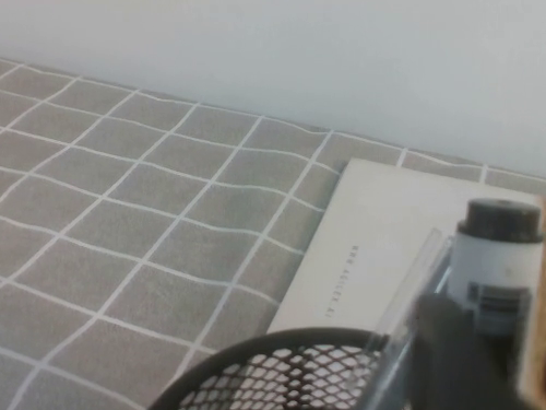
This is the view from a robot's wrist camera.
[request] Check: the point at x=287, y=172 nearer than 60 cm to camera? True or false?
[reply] true
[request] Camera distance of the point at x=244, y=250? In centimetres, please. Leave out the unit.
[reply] 33.5
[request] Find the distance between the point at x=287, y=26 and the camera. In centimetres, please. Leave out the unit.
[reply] 41.6
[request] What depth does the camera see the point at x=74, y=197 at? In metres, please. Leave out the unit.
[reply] 0.365
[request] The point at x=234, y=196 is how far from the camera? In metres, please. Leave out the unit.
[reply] 0.373
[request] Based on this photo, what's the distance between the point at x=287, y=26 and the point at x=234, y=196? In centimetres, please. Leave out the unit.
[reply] 11.9
